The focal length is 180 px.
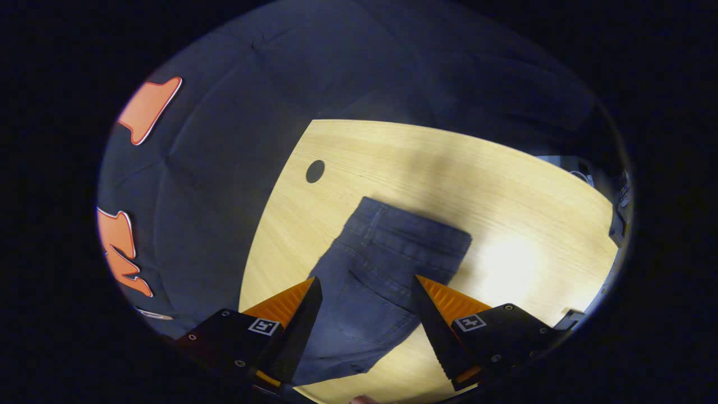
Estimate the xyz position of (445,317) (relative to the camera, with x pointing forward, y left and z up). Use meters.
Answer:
(0.075, -0.048, -0.070)

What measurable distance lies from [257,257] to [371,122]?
0.479 m

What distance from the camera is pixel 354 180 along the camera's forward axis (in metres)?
0.302

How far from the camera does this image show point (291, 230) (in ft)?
1.180

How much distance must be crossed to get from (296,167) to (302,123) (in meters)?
0.149

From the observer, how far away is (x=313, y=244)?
31.4cm

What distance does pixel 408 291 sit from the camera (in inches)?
7.60

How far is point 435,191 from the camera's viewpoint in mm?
224

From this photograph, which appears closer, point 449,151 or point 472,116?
point 449,151

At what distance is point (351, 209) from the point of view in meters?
0.288

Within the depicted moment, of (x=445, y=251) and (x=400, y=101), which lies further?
(x=400, y=101)

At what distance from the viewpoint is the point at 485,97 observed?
16.65 inches

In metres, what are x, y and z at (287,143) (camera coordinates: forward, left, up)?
(0.425, 0.193, 0.193)

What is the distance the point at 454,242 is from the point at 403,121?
1.789ft

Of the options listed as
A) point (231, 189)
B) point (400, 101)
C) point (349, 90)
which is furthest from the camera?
point (400, 101)

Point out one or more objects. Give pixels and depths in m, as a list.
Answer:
- light wooden table (505, 191): 0.172 m
- dark blue jeans (381, 264): 0.226 m

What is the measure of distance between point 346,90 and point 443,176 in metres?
0.420

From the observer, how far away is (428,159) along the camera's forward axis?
0.241 m
